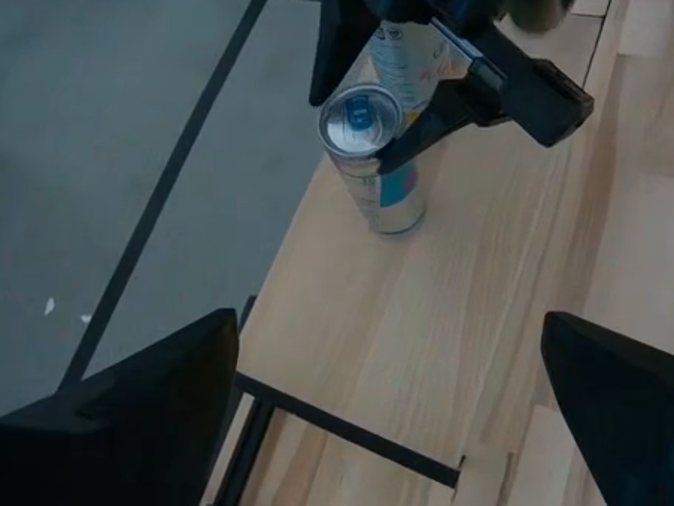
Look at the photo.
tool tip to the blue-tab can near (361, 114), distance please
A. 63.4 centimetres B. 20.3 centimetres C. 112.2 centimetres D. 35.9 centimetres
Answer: B
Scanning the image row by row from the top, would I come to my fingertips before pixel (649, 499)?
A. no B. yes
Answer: B
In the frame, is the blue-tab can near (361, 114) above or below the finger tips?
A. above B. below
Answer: A
